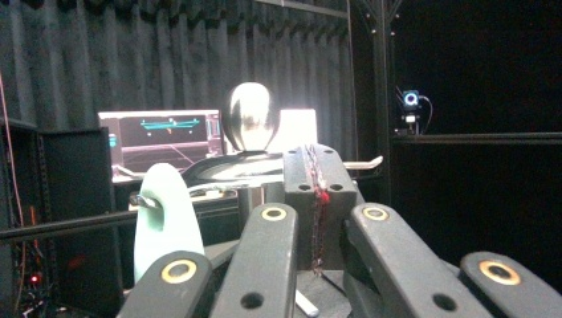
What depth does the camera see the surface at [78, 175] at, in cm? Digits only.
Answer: 145.2
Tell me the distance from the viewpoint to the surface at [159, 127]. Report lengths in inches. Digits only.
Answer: 58.4
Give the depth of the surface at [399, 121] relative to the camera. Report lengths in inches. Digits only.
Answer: 57.1
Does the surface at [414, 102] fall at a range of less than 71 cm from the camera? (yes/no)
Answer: No.
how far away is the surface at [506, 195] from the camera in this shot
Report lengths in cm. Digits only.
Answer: 109.8
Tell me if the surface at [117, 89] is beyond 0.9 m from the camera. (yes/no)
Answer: Yes.
